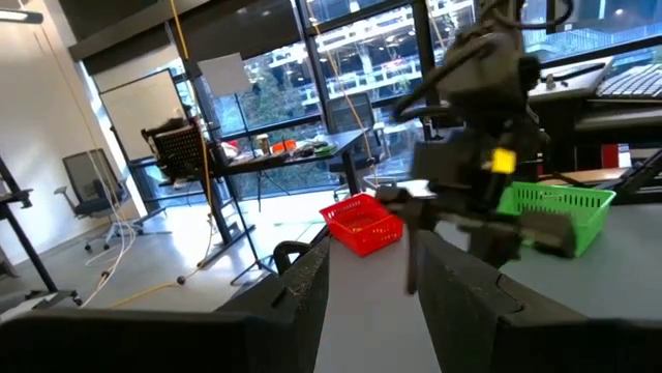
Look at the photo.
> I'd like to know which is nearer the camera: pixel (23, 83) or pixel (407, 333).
Measured from the camera, the closer of pixel (23, 83) and pixel (407, 333) is pixel (407, 333).
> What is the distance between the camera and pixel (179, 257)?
The estimated depth of pixel (179, 257) from the camera is 3.05 m.
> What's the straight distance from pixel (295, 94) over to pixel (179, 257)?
Taking depth into account, pixel (295, 94) and pixel (179, 257) are 1.93 m apart.
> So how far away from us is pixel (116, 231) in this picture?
The camera depth at pixel (116, 231) is 3.73 m.
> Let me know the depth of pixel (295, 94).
The photo places pixel (295, 94) at a depth of 3.45 m.
